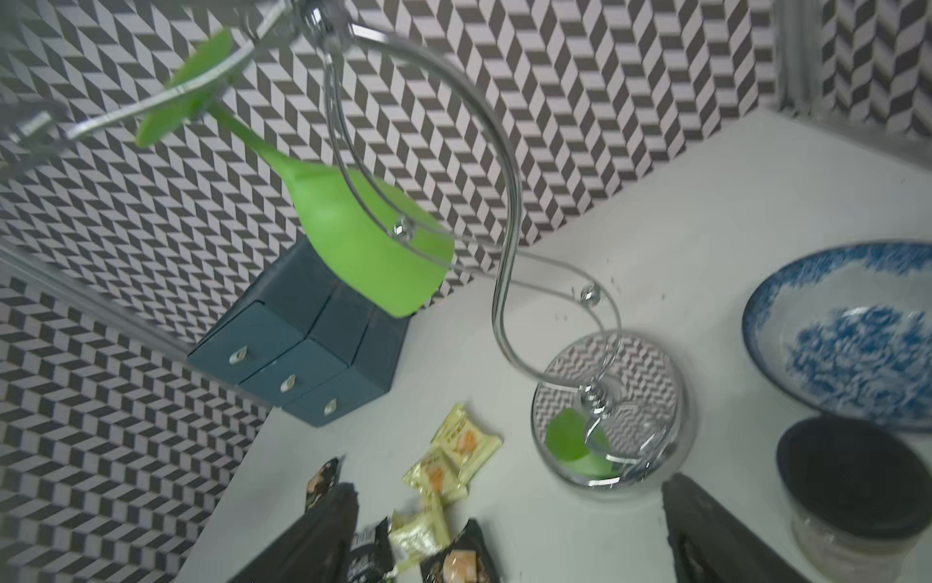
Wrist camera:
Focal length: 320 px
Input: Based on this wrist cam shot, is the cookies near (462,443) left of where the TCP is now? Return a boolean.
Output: True
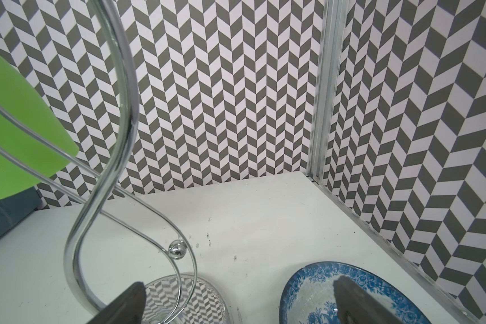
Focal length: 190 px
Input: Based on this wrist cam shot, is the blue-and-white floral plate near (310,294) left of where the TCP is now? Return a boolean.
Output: False
